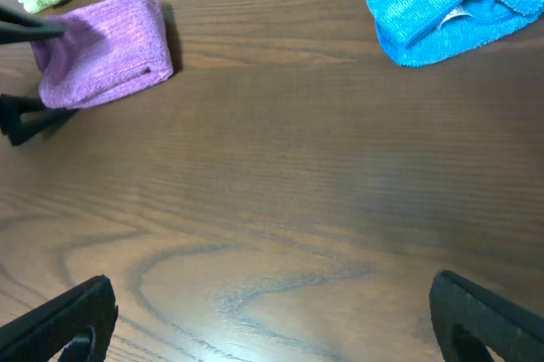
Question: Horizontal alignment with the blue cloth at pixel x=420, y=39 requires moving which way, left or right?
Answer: right

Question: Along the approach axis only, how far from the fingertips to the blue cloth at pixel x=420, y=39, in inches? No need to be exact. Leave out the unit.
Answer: 8

